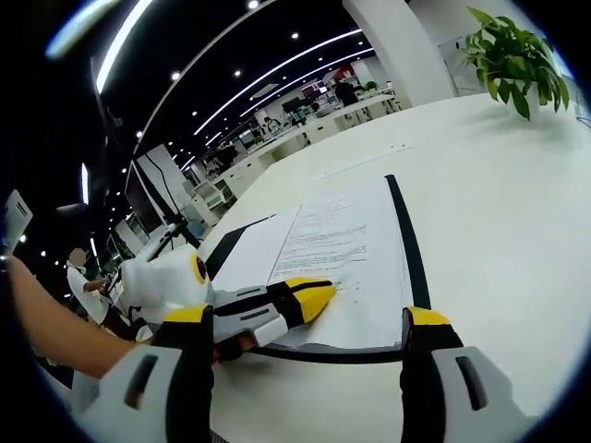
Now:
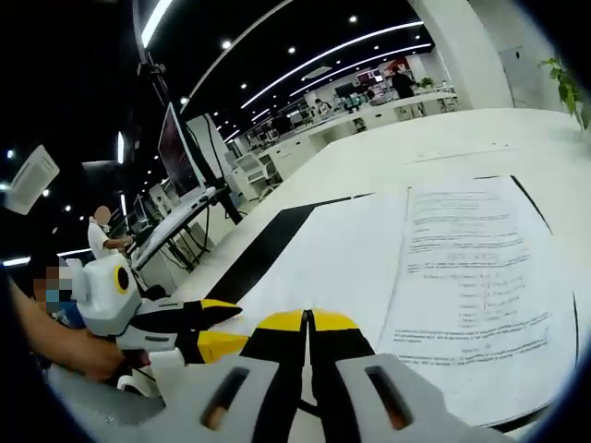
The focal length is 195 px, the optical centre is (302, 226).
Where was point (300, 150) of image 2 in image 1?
[251, 173]
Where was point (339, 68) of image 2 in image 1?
[286, 83]
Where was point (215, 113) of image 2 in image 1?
[170, 143]
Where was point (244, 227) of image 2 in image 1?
[200, 252]
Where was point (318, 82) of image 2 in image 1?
[266, 99]
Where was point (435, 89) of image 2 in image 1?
[379, 92]
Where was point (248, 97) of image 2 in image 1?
[200, 123]
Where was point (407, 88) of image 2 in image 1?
[351, 95]
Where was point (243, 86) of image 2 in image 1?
[194, 113]
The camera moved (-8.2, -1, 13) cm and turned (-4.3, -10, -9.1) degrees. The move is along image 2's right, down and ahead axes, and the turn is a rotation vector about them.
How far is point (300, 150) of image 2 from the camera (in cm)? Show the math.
Match in image 1: (251, 173)
Lens distortion: small
With the camera's turn undone = (251, 173) rotated by (4.3, 10, 9.1) degrees = (295, 154)
Parallax in x = 295 - 300 = -5 px, too small to triangulate
Estimated depth ≈ 252.2 cm
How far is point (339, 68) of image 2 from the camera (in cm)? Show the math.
Match in image 1: (286, 83)
Lens distortion: too large to triangulate
Estimated depth ≈ 457.6 cm
